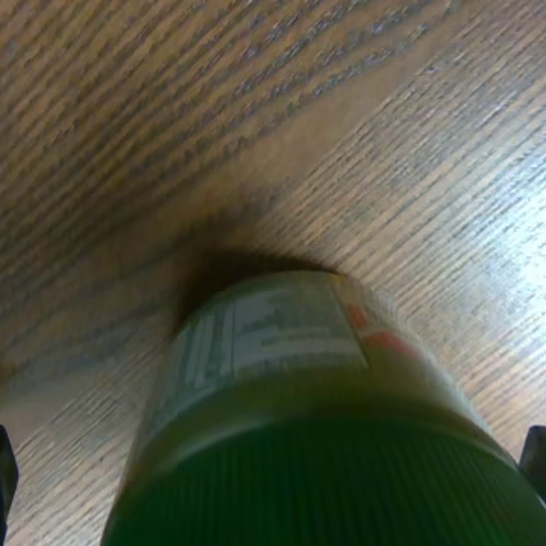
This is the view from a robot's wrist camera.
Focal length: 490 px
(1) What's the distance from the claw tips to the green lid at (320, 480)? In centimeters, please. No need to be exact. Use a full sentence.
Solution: The Euclidean distance from the gripper fingertips to the green lid at (320, 480) is 5 cm.
